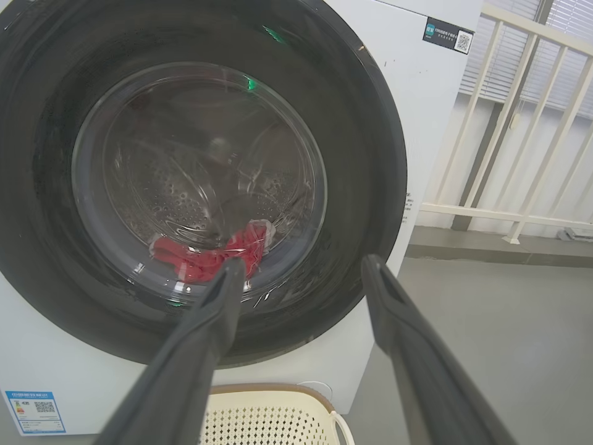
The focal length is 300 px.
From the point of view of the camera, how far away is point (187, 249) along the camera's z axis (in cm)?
46.3

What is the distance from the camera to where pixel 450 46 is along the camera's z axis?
13.28 inches

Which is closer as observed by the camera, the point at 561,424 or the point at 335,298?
the point at 335,298

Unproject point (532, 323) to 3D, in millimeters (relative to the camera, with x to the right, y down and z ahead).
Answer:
(816, 351, 1004)

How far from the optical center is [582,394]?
73.3 cm

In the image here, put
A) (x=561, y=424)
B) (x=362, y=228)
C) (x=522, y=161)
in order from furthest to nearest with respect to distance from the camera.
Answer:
1. (x=522, y=161)
2. (x=561, y=424)
3. (x=362, y=228)

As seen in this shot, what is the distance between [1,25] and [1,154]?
118 millimetres

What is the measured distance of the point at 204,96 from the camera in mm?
349

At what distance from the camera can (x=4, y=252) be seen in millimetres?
304

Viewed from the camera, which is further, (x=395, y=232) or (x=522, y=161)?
(x=522, y=161)

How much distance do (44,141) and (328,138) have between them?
29.5 cm

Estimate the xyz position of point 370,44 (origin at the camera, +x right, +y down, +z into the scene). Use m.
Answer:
(0.082, -0.198, 0.323)

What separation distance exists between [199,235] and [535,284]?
1.42 metres

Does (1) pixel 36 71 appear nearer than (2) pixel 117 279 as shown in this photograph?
Yes

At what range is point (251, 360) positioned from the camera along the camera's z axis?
427 millimetres

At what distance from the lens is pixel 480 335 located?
3.024ft

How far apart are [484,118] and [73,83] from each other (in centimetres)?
147.0

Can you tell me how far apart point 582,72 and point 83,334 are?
5.895 ft

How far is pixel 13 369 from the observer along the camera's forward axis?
0.42 m

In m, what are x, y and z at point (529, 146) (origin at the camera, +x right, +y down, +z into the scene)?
(1.050, -0.343, 1.292)

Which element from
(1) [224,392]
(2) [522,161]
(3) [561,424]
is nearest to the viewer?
(1) [224,392]

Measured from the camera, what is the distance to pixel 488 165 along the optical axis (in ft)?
4.42

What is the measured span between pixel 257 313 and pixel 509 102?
1361mm
